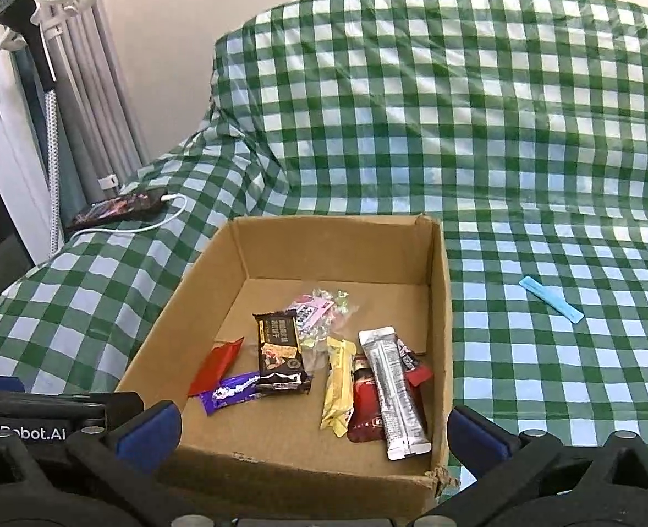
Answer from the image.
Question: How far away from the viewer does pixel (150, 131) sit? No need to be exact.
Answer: Around 1089 millimeters.

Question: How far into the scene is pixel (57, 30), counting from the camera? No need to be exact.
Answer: Around 637 millimeters.

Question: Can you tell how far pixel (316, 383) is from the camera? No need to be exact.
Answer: Around 425 millimeters.

